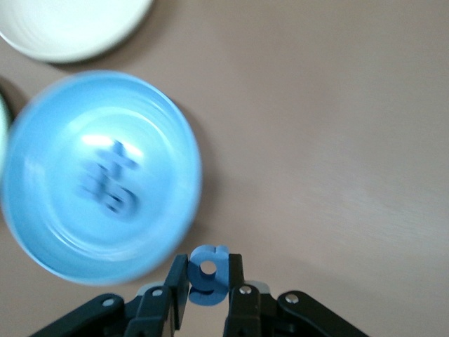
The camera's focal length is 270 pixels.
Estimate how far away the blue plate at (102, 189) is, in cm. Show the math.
True size: about 19.1 cm
Edges: (90, 283), (115, 71)
Size in pixels = sqrt((115 - 90)^2 + (283 - 71)^2) = 213 px
Depth = focal length * true size / size in pixels = 270 * 19.1 / 213 = 24.2 cm
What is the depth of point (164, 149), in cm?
25.5
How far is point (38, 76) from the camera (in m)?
0.29
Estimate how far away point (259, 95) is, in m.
0.26
